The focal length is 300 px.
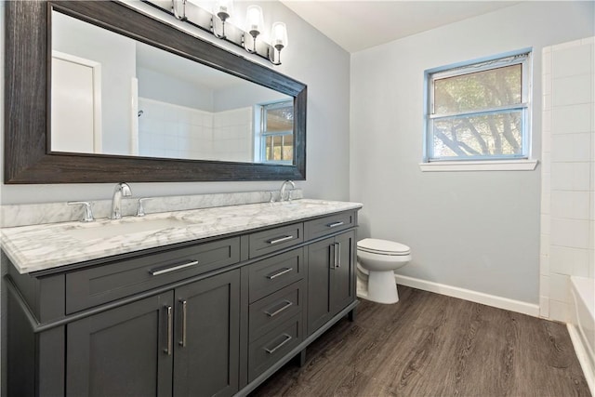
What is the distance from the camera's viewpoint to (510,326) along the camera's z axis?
2162 mm

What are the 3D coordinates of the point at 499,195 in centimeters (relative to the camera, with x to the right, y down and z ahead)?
(164, -2, 245)

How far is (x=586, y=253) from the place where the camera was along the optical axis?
211cm

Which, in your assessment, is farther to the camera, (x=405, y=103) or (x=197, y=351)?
(x=405, y=103)

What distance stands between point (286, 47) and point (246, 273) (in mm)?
1880

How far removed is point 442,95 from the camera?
2811mm

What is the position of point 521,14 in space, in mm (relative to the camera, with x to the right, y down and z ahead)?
(1717, -1414, 2320)

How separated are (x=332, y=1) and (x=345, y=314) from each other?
7.66ft

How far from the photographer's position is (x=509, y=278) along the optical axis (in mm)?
2441

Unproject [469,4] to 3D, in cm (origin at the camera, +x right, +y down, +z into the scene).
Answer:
(133, -150, 234)

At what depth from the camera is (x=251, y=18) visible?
6.44ft

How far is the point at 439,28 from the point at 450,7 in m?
0.30

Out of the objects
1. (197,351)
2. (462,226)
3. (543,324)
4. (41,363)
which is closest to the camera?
(41,363)

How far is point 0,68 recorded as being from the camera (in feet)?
3.60

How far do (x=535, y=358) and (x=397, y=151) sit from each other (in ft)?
6.16

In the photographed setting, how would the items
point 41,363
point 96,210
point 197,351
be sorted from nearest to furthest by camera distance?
point 41,363 < point 197,351 < point 96,210

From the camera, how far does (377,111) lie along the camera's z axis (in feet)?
10.0

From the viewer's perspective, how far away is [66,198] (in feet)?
4.19

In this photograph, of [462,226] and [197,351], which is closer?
[197,351]

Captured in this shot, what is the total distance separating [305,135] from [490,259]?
1868mm

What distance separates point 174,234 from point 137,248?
0.14 meters

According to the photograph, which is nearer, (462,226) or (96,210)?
(96,210)

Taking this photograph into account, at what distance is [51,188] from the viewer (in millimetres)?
1242
